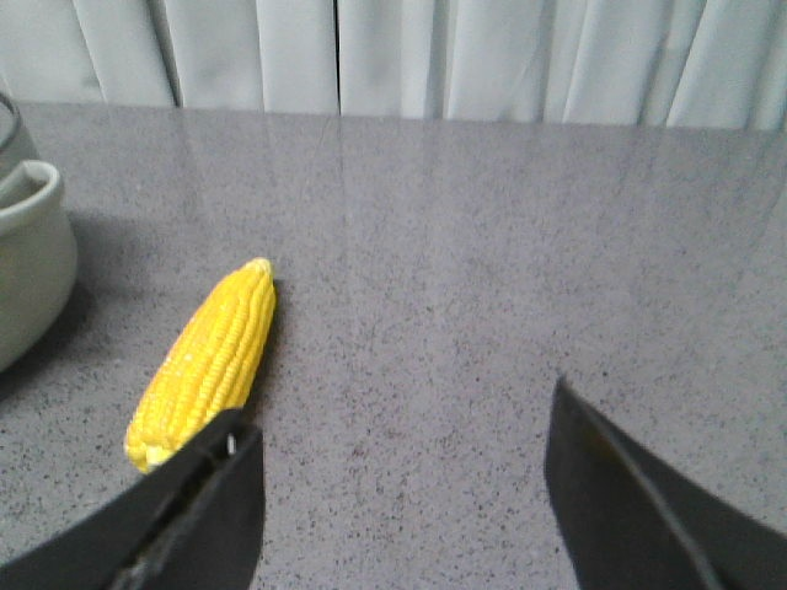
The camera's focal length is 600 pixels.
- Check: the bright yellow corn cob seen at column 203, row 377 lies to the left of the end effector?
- yes
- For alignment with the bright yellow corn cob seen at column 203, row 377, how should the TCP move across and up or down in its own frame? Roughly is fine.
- left 0.10 m; down 0.09 m
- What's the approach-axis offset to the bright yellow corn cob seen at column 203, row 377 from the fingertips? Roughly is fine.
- 0.19 m
